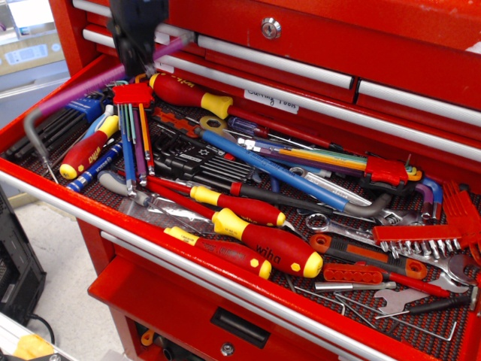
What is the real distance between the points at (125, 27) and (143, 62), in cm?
3.4
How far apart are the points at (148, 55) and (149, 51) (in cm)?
0.5
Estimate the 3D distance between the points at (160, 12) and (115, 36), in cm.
6.0
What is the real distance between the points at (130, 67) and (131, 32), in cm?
3.5
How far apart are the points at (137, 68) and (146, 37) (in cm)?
4.8
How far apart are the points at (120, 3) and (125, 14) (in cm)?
1.2
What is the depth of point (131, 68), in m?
0.450
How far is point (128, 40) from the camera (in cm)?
45.2
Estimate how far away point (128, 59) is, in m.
0.439
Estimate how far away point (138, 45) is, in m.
0.419
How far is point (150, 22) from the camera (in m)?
0.431
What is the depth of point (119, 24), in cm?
43.0
